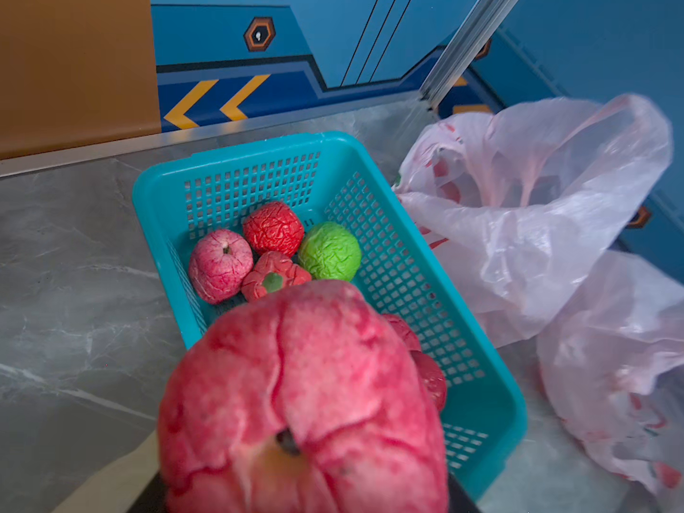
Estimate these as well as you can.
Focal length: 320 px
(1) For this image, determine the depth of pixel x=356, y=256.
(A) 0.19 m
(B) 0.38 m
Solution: (B)
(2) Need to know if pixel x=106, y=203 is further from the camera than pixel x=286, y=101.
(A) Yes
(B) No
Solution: (B)
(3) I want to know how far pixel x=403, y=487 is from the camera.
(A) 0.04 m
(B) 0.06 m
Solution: (B)
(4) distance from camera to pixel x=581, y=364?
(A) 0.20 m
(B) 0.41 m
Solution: (B)
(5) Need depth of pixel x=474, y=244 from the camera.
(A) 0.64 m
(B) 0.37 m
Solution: (B)
